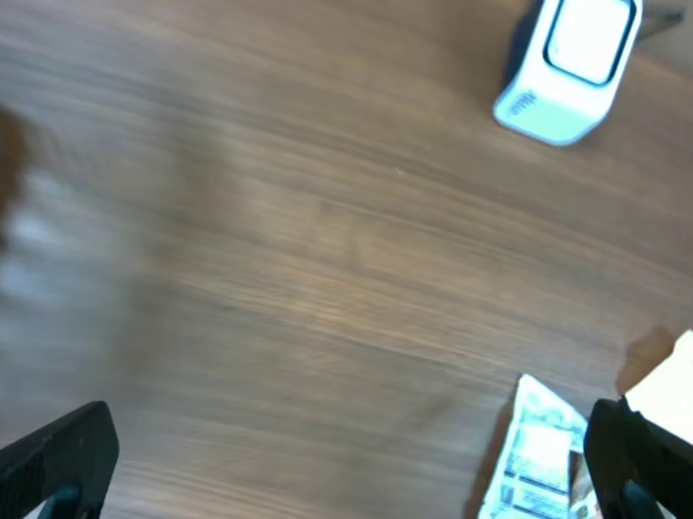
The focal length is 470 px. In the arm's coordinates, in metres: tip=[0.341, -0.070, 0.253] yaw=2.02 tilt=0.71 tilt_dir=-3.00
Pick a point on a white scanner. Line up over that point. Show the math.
White scanner: at (575, 36)
Where the gripper would land: (260, 379)
Error right in the image ≈ 0.241 m
Error up in the image ≈ 0.282 m
Image right, in the arm's axes = (cos(yaw), sin(yaw)) = (cos(2.02), sin(2.02)) = (-0.434, 0.901)
Image up, in the arm's axes = (-sin(yaw), cos(yaw)) = (-0.901, -0.434)
Move = error right × image right + error up × image up = 0.241 × (-0.434, 0.901) + 0.282 × (-0.901, -0.434) = (-0.359, 0.095) m
Target = tip + move = (0.341, -0.070) + (-0.359, 0.095) = (-0.018, 0.025) m
Length of the move = √((-0.359)² + 0.095²) = 0.371 m
Lined up before the move (within 0.02 m)? 0.371 ≥ 0.02, so no
